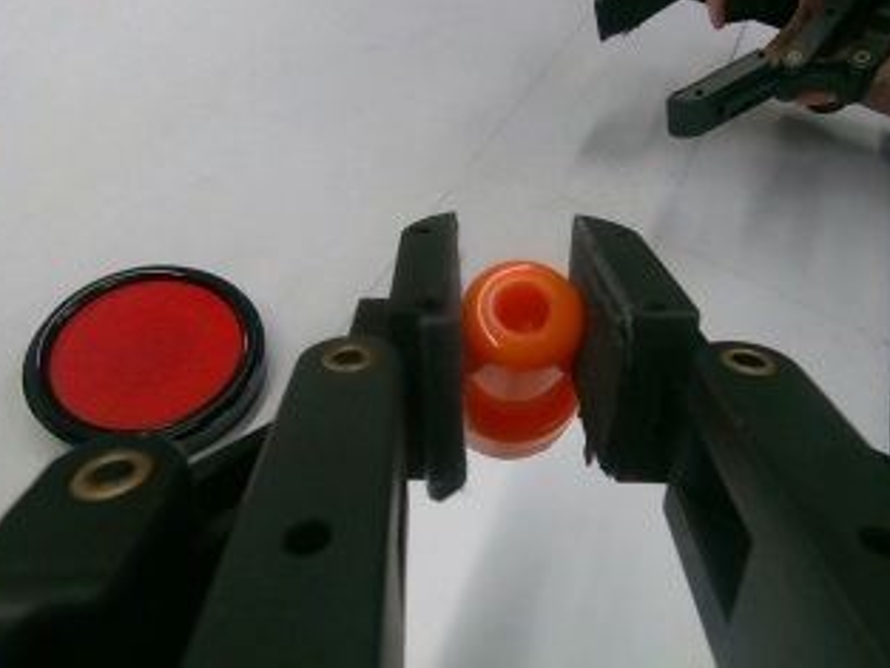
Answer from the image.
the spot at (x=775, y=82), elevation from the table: 6.8 cm.
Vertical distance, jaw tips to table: 10.2 cm.
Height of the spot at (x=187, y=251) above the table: 0.0 cm.
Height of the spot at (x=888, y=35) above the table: 9.3 cm.
